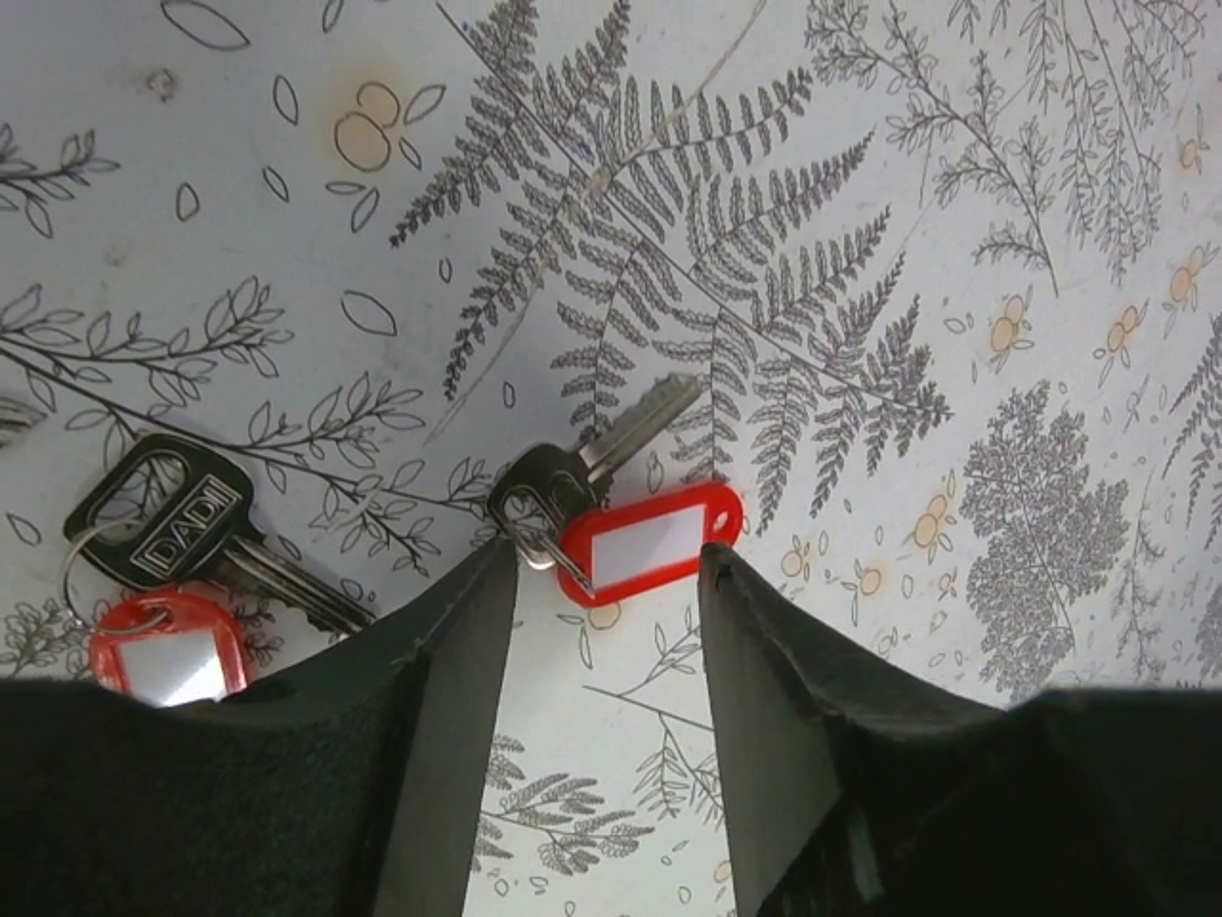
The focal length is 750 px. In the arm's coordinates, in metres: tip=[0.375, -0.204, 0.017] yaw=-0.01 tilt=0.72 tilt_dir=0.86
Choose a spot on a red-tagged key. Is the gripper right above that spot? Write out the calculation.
Red-tagged key: at (634, 549)
Going straight down, the gripper lands at: (579, 547)
Error right in the image ≈ 0.013 m
Error up in the image ≈ -0.004 m
Image right, in the arm's axes = (cos(yaw), sin(yaw)) = (cos(-0.01), sin(-0.01)) = (1.000, -0.010)
Image up, in the arm's axes = (-sin(yaw), cos(yaw)) = (0.010, 1.000)
Move = error right × image right + error up × image up = 0.013 × (1.000, -0.010) + (-0.004) × (0.010, 1.000) = (0.013, -0.004) m
New position = tip + move = (0.375, -0.204) + (0.013, -0.004) = (0.388, -0.208) m
Distance to move = √(0.013² + (-0.004)²) = 0.014 m
Lined up (within 0.02 m)? 0.014 < 0.02, so yes
